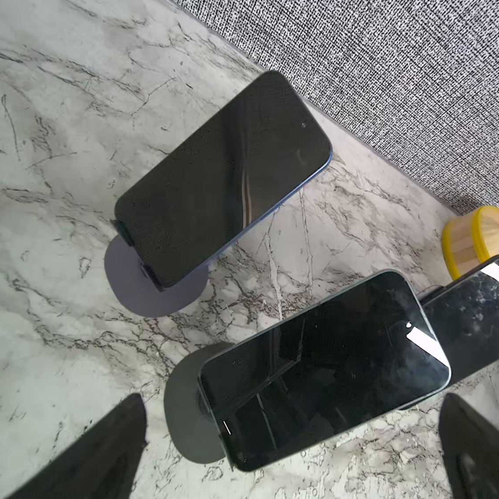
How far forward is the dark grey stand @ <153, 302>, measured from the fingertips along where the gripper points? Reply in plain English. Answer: Only counting the approach direction, the dark grey stand @ <153, 302> is forward of the fingertip plane by 5.4 inches.
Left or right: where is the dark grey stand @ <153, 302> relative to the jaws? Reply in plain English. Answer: To grasp the dark grey stand @ <153, 302>, the jaws have to slide left.
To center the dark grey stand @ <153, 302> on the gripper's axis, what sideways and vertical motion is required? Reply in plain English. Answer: The alignment correction needed for the dark grey stand @ <153, 302> in the gripper frame is 4.5 inches left and 2.8 inches down.
